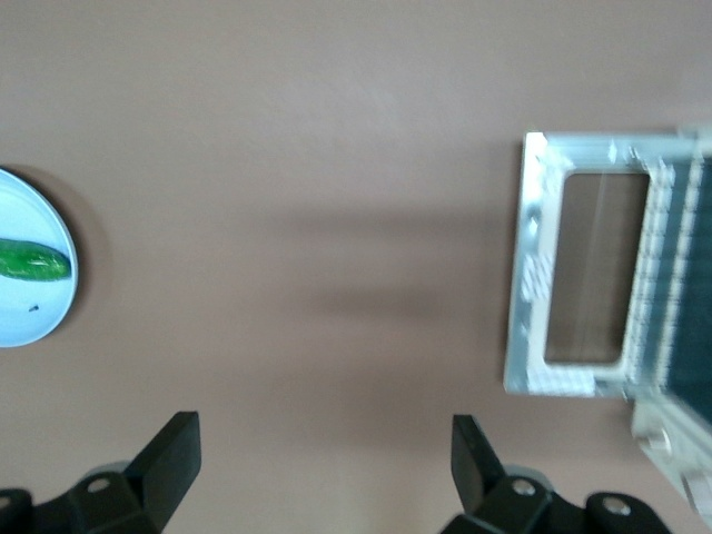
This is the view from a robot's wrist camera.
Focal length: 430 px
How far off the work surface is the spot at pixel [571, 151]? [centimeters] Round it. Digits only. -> 4
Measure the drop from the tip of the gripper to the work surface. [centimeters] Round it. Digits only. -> 36
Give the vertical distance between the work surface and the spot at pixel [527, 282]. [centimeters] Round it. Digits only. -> 4
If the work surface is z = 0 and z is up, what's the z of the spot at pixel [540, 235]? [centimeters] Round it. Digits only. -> 4
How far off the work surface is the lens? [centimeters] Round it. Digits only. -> 49
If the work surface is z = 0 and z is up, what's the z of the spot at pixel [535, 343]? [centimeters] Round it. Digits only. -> 4
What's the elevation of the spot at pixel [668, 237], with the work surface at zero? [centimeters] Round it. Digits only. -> 4
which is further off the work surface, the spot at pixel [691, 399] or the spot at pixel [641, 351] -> spot at pixel [691, 399]
